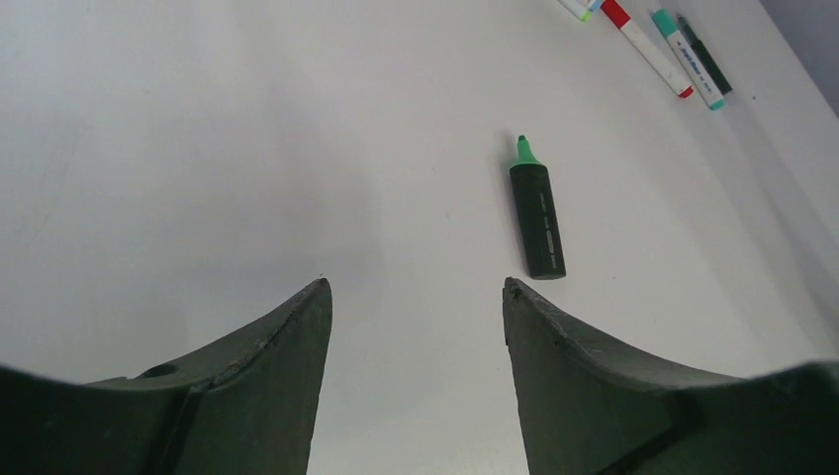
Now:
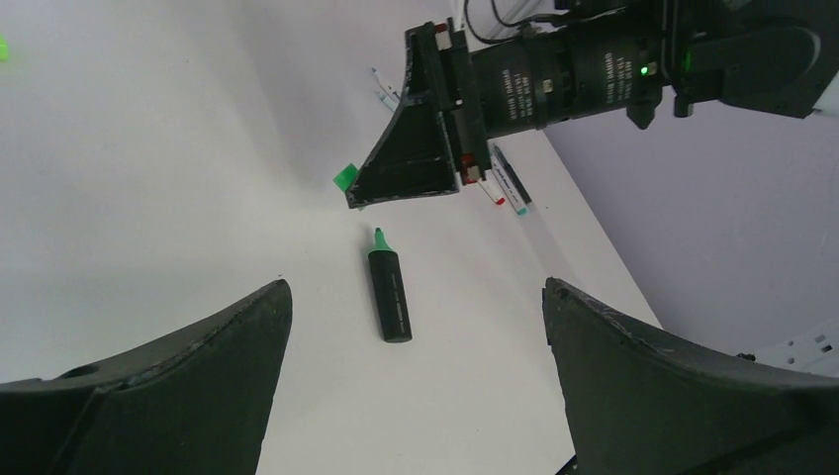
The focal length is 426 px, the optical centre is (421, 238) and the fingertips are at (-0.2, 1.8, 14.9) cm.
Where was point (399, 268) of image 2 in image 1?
[549, 186]
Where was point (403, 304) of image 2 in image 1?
[554, 232]
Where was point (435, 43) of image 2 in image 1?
out of view
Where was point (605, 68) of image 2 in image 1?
out of view
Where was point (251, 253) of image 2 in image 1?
[369, 176]
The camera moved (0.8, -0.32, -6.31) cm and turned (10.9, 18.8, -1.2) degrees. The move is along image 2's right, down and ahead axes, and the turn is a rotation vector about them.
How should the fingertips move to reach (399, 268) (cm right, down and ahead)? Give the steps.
Same point in image 1: (549, 186)
Lens distortion: small
Corrected for the turn = (549, 186) rotated by (-10.9, -18.8, 1.2) degrees = (405, 270)
Shift in x = 405 - 399 = 6 px, too small to triangulate
Depth ≈ 35.1 cm
Right of the camera = (x - centre x) * depth / focal length = (399 - 421) * 35.1 / 426 = -1.8 cm
Down from the camera = (y - centre y) * depth / focal length = (268 - 238) * 35.1 / 426 = 2.5 cm
Offset = (right, down, depth) - fingertips = (-1.8, 2.5, 35.1) - (-0.2, 1.8, 14.9) = (-1.6, 0.7, 20.2) cm
Would the fingertips close on that exact spot? no
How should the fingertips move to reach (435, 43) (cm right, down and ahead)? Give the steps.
Same point in image 1: out of view, so can't triangulate
Depth ≈ 23.6 cm
Right of the camera = (x - centre x) * depth / focal length = (435 - 421) * 23.6 / 426 = 0.8 cm
Down from the camera = (y - centre y) * depth / focal length = (43 - 238) * 23.6 / 426 = -10.8 cm
Offset = (right, down, depth) - fingertips = (0.8, -10.8, 23.6) - (-0.2, 1.8, 14.9) = (1.0, -12.6, 8.7) cm
Would the fingertips close on that exact spot? no
